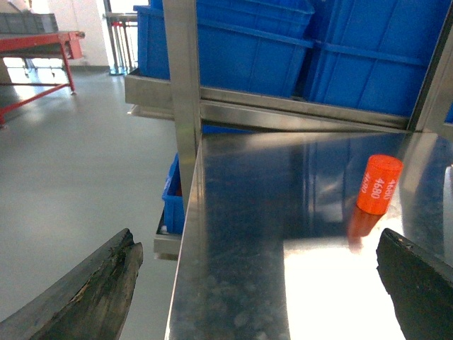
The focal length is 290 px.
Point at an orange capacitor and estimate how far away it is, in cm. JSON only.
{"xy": [384, 169], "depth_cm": 40.9}
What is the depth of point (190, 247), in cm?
38.2
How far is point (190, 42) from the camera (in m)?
0.615
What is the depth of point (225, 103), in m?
0.745
